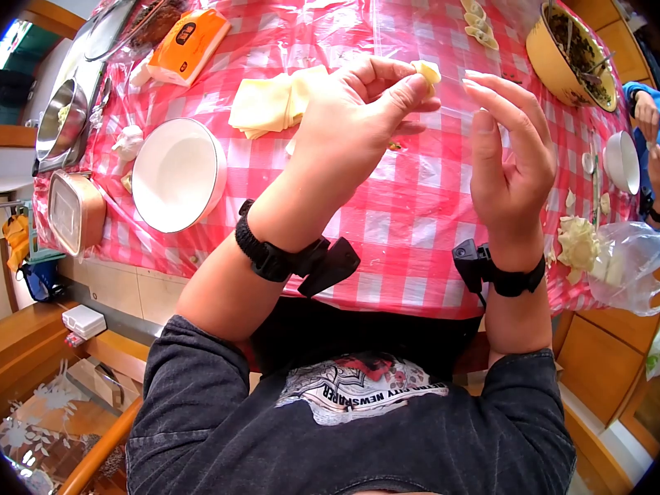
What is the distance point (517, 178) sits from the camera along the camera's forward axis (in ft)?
0.47

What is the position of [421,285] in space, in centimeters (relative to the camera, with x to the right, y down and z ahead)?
(11.8, 5.0, 30.9)

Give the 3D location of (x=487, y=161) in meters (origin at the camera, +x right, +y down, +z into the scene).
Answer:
(0.109, -0.060, 0.144)

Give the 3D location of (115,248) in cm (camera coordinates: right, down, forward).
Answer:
(-36.0, 0.2, 31.2)

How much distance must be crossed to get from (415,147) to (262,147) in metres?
0.19

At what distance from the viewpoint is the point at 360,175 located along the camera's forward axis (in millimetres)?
169

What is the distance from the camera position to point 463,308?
313mm

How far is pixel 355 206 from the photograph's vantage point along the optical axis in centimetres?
29.4

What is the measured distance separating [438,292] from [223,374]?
278 mm

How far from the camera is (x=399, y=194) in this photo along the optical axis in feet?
0.94

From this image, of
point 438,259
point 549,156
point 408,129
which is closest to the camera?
point 549,156

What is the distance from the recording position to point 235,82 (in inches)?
10.55

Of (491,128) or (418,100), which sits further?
(418,100)

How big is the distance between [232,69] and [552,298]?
60.4cm

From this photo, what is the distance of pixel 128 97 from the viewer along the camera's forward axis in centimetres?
26.1

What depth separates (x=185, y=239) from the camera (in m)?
0.31

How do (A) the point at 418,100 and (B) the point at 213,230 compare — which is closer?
(A) the point at 418,100

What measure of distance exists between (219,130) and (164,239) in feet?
0.57

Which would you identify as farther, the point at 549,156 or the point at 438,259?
the point at 438,259

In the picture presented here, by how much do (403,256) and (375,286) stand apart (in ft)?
0.17

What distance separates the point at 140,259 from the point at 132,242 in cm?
3.2

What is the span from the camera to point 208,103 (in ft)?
0.89

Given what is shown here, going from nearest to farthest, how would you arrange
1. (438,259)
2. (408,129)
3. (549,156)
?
(549,156), (408,129), (438,259)
